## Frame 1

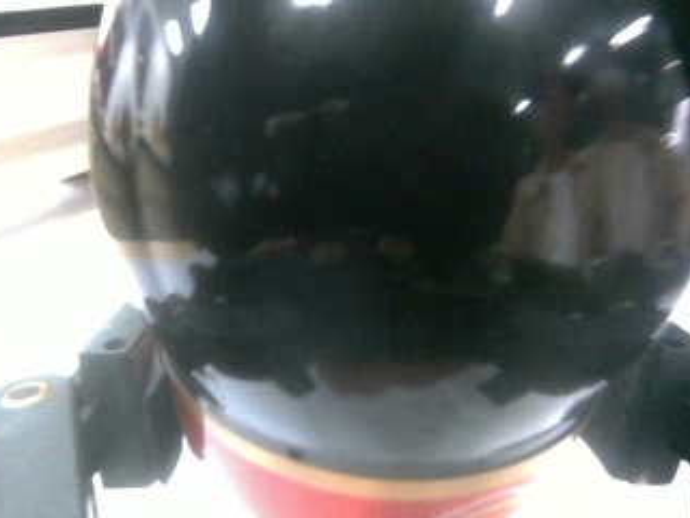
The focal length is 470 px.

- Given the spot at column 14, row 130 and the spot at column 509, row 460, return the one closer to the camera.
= spot at column 509, row 460
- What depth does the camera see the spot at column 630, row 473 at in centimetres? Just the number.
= 8.1
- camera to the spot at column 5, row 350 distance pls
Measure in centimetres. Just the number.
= 22.9
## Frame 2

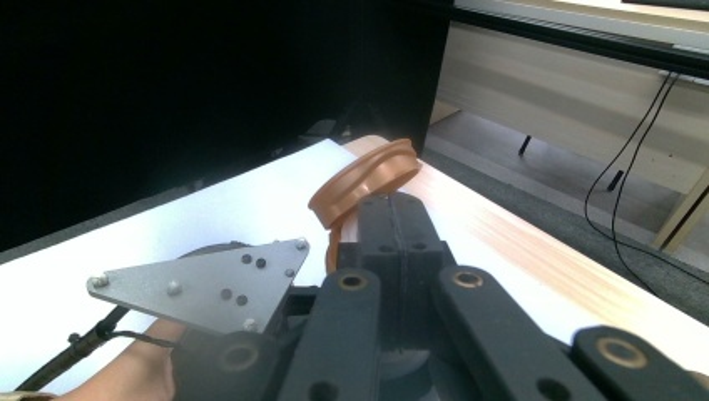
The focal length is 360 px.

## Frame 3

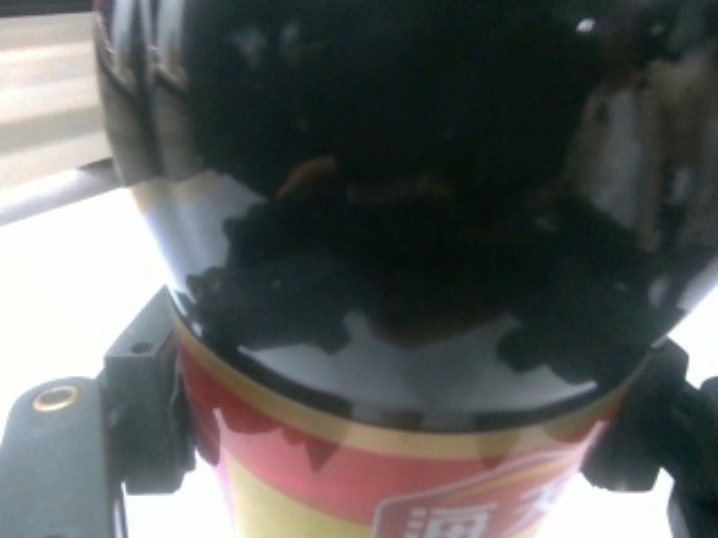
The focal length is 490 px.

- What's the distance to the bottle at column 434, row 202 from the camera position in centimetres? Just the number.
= 4.0
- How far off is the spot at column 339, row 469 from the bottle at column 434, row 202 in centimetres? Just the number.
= 3.6
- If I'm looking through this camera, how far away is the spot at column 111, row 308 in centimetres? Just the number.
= 24.7
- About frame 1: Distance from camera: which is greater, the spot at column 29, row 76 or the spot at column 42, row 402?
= spot at column 29, row 76
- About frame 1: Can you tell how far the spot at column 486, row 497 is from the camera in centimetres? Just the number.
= 6.8
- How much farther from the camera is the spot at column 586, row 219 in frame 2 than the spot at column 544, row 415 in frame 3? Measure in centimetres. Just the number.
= 145.1
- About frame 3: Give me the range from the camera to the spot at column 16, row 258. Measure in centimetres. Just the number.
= 30.8
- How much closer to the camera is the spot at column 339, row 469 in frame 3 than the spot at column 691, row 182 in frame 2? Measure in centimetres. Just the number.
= 112.8
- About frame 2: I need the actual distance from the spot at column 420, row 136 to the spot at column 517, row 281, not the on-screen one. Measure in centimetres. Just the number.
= 125.2
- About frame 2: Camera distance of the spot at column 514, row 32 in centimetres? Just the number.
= 99.4
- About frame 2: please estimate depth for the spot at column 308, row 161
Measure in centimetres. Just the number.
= 58.5
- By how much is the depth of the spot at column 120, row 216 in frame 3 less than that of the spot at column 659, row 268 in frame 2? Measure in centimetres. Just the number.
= 94.1
